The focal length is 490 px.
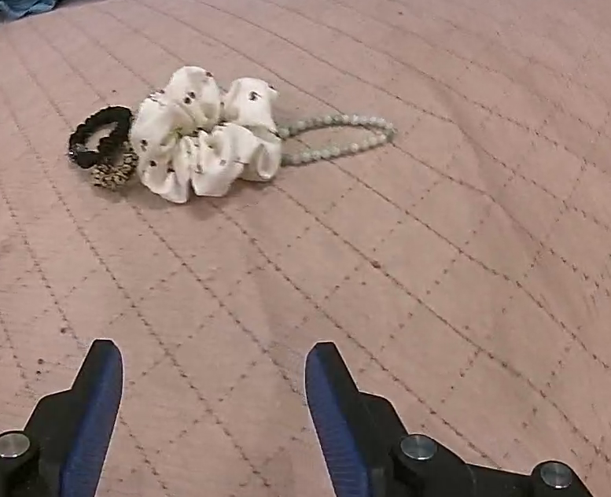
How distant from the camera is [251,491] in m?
0.17

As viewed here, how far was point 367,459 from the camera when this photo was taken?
8.2cm

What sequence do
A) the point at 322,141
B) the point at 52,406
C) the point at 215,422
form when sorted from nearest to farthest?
the point at 52,406
the point at 215,422
the point at 322,141

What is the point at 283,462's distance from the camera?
0.17m

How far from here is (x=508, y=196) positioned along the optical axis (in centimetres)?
23.5

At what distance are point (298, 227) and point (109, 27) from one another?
1.042ft

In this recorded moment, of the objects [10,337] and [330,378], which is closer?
[330,378]

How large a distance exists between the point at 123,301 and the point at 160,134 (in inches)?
3.55

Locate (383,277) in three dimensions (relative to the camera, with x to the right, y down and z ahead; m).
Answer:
(0.036, 0.013, 0.219)

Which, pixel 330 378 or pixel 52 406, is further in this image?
pixel 330 378

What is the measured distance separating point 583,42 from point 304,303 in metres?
0.30

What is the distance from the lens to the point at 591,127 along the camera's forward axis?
0.836 ft

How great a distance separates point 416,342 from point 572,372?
71 millimetres

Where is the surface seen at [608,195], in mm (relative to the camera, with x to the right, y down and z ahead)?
(168, -26, 225)

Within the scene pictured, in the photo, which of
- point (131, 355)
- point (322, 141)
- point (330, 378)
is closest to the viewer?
point (330, 378)

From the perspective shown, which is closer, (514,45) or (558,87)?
(558,87)

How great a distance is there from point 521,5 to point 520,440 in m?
0.34

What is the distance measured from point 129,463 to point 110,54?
0.34 metres

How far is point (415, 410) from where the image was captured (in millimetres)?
180

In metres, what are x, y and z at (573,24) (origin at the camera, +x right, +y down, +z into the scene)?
(0.228, -0.173, 0.319)

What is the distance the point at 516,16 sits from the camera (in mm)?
331

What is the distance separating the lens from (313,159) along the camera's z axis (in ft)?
0.88

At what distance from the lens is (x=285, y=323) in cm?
20.9
